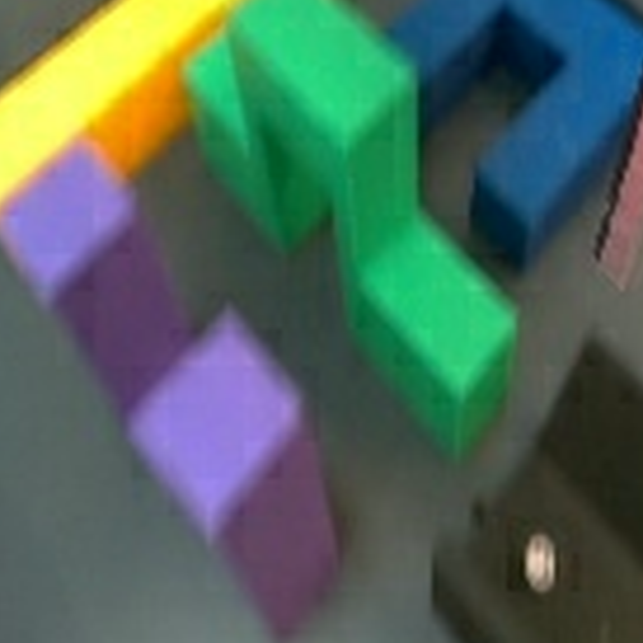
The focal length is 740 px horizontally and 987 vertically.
depth to the surface at (30, 321): 13 inches
camera depth of the surface at (241, 481): 7 inches
the surface at (53, 509) distance from the surface at (241, 481): 5 inches
